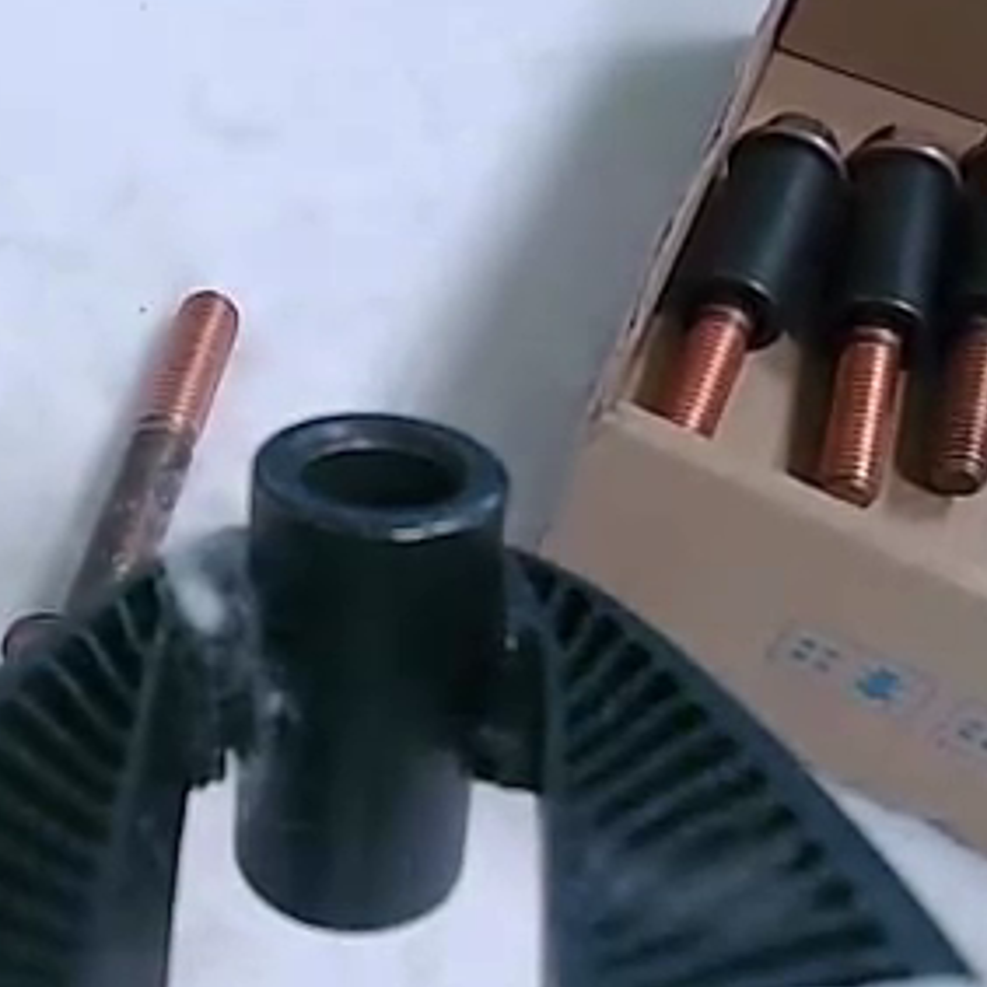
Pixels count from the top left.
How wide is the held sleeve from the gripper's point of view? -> ~0.021 meters.
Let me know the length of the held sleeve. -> ~0.042 meters.
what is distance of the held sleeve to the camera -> ~0.116 meters.
